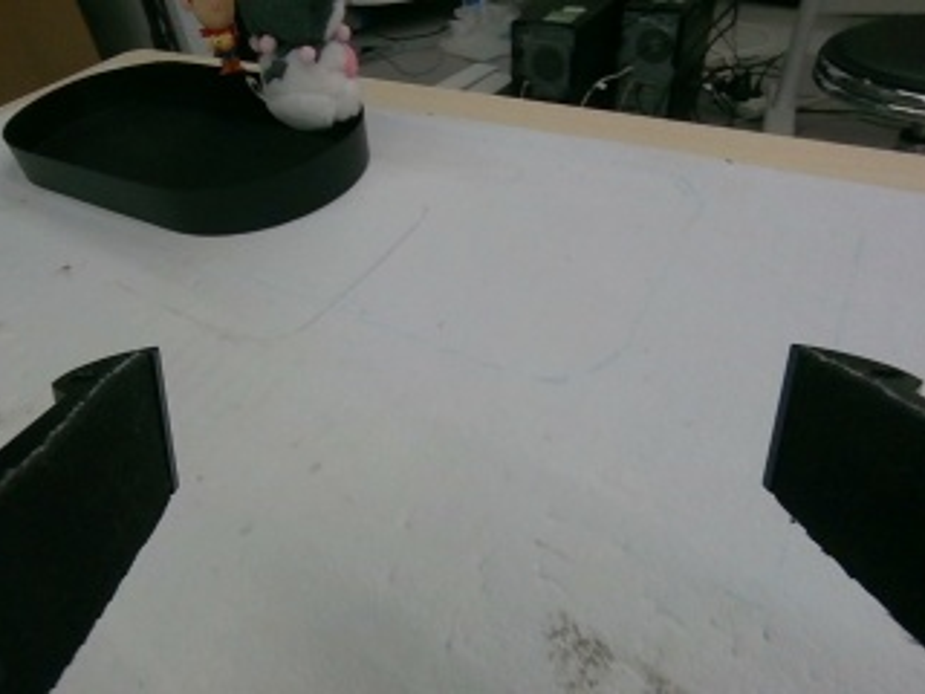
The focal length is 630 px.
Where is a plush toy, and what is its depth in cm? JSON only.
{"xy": [296, 30], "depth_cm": 37.4}
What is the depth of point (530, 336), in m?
0.269
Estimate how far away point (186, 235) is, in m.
0.368
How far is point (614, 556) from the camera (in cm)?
19.3
